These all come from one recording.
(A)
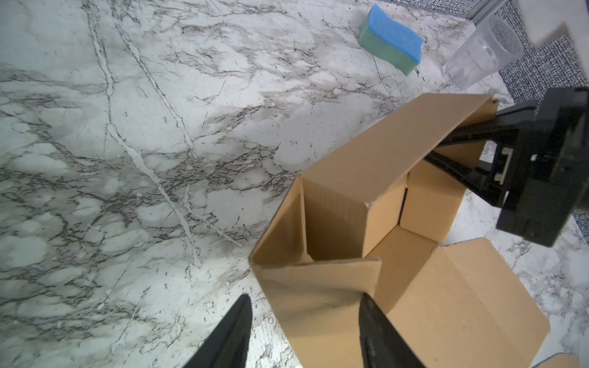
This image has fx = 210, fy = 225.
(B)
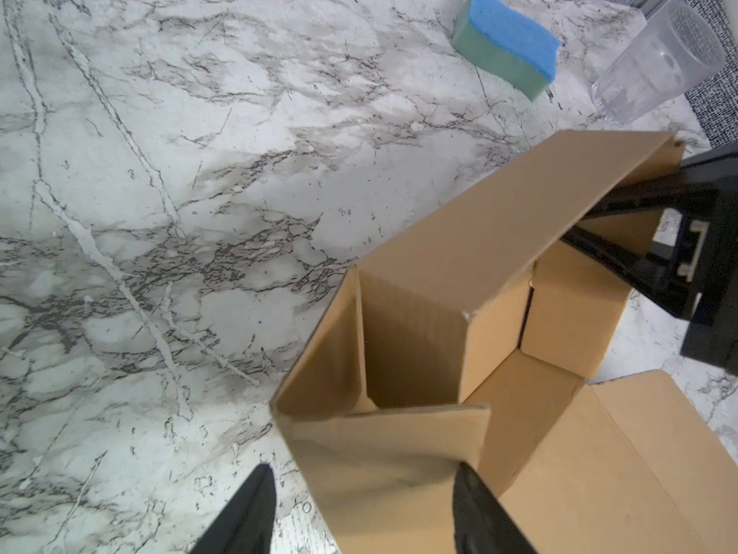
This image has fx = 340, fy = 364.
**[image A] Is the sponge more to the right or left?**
Right.

